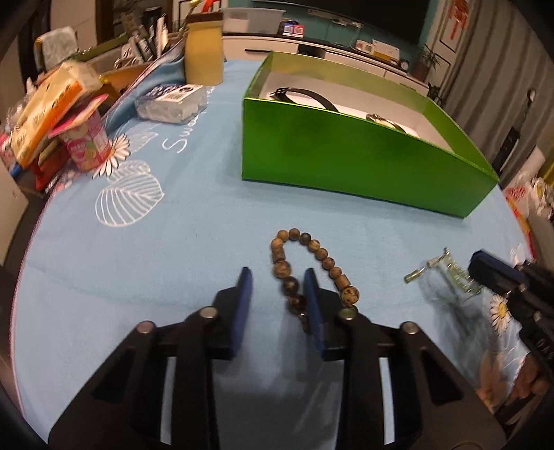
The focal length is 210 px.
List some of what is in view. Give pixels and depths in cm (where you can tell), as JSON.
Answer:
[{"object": "tissue pack", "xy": [45, 114]}, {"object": "clear plastic box", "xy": [169, 102]}, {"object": "pink cup", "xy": [86, 142]}, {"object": "green box", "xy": [346, 162], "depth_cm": 15.2}, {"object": "pale green bead-and-chain bracelet", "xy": [449, 265]}, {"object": "yellow jar", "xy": [204, 60], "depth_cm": 25.8}]

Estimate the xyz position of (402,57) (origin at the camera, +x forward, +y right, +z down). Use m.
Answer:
(1.431, 1.306, -1.681)

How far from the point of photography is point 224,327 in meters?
0.075

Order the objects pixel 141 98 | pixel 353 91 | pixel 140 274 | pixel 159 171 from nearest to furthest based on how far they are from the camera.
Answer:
pixel 140 274
pixel 159 171
pixel 141 98
pixel 353 91

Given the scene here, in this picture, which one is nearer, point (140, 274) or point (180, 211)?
point (140, 274)

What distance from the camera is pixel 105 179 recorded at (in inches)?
6.22

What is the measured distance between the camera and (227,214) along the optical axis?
154 mm

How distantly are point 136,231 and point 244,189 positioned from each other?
0.092 m

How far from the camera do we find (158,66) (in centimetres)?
21.0

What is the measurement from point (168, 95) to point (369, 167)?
240mm

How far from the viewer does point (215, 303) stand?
9.0 centimetres

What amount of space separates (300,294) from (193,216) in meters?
0.093

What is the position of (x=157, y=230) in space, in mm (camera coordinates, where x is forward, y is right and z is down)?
(138, -87, 8)

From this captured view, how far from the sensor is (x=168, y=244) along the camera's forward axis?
13.3 centimetres

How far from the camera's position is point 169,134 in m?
0.205

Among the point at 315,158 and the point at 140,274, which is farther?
the point at 315,158

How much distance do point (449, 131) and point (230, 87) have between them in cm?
35.1

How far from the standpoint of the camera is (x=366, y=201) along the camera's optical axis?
0.180 meters
